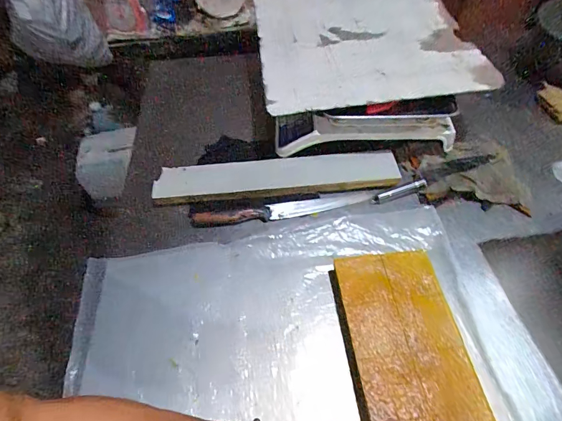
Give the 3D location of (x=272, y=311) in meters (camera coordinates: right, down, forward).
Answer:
(-0.013, 0.151, 0.531)

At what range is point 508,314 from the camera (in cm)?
52.0

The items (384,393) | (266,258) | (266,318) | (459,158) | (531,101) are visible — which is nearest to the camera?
(384,393)

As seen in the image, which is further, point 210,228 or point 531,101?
point 531,101

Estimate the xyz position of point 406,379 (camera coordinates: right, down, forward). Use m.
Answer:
(0.159, 0.214, 0.449)

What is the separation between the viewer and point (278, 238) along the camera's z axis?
59.8cm

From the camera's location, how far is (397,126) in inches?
25.44

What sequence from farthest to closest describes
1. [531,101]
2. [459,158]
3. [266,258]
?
[531,101] → [459,158] → [266,258]

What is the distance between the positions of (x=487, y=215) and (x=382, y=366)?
1.120 ft

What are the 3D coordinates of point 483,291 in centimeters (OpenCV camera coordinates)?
(30.7, 12.3, 53.9)

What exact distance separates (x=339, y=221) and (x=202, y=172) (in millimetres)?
268

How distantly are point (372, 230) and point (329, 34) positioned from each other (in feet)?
1.551

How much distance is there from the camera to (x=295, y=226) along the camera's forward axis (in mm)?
611

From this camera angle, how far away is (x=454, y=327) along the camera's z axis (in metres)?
0.486

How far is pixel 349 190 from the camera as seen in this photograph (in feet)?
2.155

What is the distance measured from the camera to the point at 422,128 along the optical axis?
2.133ft

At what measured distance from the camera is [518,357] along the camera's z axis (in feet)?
1.598

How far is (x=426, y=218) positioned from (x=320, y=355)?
29.5cm

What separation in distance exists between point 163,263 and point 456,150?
0.569 metres

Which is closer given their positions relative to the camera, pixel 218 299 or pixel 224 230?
pixel 218 299

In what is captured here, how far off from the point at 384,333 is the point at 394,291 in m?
0.066

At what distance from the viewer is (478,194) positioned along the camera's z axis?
63.4cm
